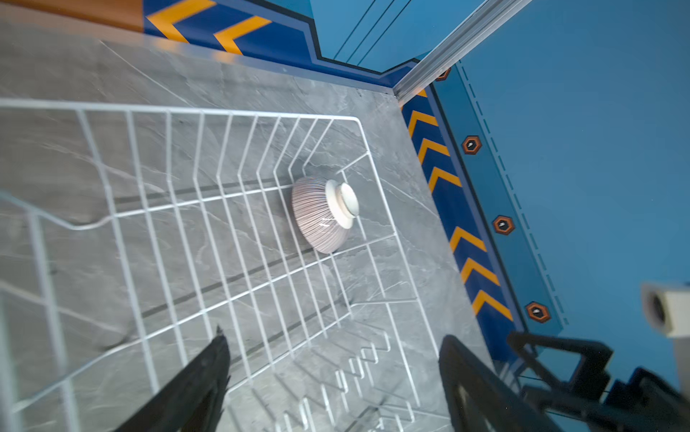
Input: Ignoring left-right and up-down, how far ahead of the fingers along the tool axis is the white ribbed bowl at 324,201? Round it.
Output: about 9in
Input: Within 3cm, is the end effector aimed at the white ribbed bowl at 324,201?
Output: no
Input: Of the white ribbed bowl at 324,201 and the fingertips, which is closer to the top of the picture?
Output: the white ribbed bowl at 324,201
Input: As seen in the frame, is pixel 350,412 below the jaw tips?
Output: yes
